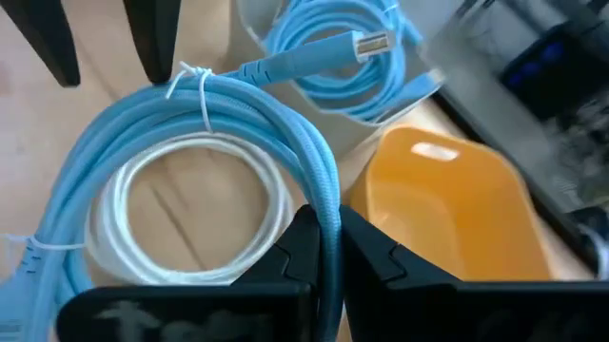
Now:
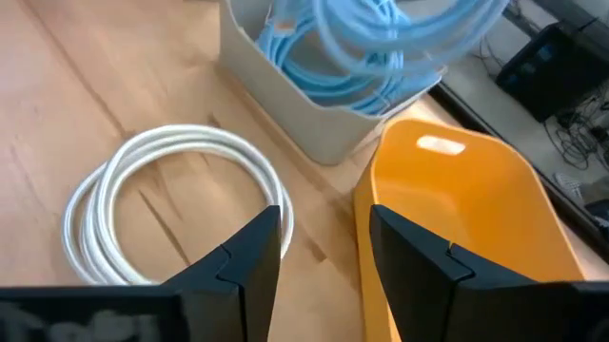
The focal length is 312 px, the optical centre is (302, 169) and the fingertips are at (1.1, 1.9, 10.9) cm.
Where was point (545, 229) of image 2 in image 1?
[524, 234]
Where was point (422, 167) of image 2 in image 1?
[416, 171]
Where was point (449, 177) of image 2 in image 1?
[441, 181]
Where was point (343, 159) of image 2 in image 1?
[342, 158]
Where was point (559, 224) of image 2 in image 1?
[536, 232]
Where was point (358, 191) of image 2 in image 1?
[354, 190]
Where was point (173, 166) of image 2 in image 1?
[180, 159]
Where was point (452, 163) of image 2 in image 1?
[444, 169]
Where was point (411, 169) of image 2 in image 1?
[406, 172]
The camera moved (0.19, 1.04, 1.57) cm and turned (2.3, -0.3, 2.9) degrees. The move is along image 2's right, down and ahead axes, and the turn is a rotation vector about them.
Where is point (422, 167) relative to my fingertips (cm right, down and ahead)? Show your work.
Match in image 1: (416, 171)
Lens distortion: small
With the camera's turn undone = (416, 171) rotated by (-2.3, 0.3, -2.9) degrees = (418, 178)
Shift in y = 178 - 167 = 11 px
Pixels from centre = 178 - 169 = 9 px
Depth = (focal length * move down - pixels from centre * move ahead) / shift = (312 * 1.04 - 9 * 1.57) / 11 = (324.48 - 14.13) / 11 = 310.35 / 11 = 28.2 cm
Right of the camera = (x - centre x) * depth / focal length = (422 - 302) * 28.2 / 312 = 10.8 cm
Down from the camera = (y - centre y) * depth / focal length = (167 - 169) * 28.2 / 312 = -0.2 cm
Offset = (right, down, depth) - fingertips = (10.8, -0.2, 28.2) - (1.1, 1.9, 10.9) = (9.7, -2.1, 17.3) cm
Is that point where the fingertips would close? no
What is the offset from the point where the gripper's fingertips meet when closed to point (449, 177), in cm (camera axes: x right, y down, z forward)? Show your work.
Match in image 1: (441, 181)
Lens distortion: small
With the camera's turn undone = (441, 181) rotated by (-2.3, 0.3, -2.9) degrees = (444, 186)
Shift in y = 186 - 177 = 9 px, too small to triangulate
Estimated depth: about 30.0 cm
Right of the camera = (x - centre x) * depth / focal length = (449 - 302) * 30.0 / 312 = 14.1 cm
Down from the camera = (y - centre y) * depth / focal length = (177 - 169) * 30.0 / 312 = 0.8 cm
Offset = (right, down, depth) - fingertips = (14.1, 0.8, 30.0) - (1.1, 1.9, 10.9) = (13.0, -1.1, 19.1) cm
Is that point where the fingertips would close? no
